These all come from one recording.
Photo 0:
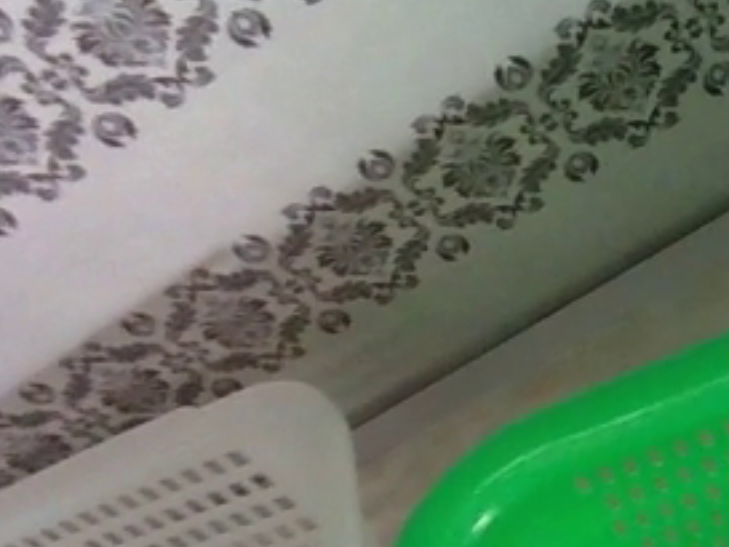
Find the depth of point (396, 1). Around 0.350 m
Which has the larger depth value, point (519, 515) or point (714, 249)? Point (714, 249)
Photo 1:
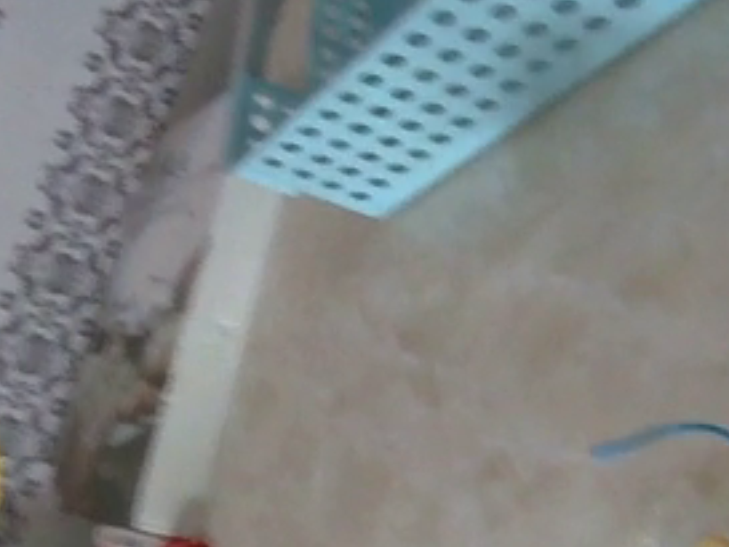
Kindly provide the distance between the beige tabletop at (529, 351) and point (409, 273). Around 0.102 m
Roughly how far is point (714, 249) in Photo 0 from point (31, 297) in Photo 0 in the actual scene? Around 0.273 m
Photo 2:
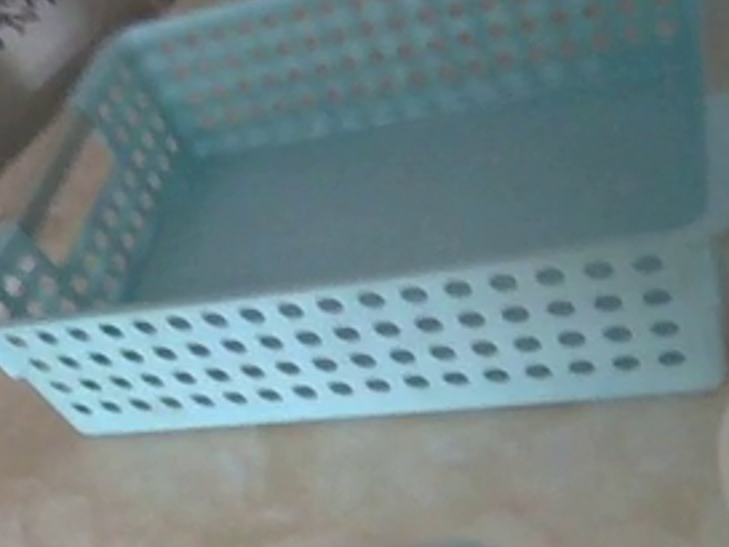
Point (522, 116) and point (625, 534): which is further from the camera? Point (522, 116)
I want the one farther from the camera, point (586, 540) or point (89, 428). Point (89, 428)
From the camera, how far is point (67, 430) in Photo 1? Around 0.690 m
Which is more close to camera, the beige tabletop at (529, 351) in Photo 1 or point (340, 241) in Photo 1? The beige tabletop at (529, 351) in Photo 1
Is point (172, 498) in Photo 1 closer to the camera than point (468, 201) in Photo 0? No
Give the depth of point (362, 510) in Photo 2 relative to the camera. Around 0.378 m
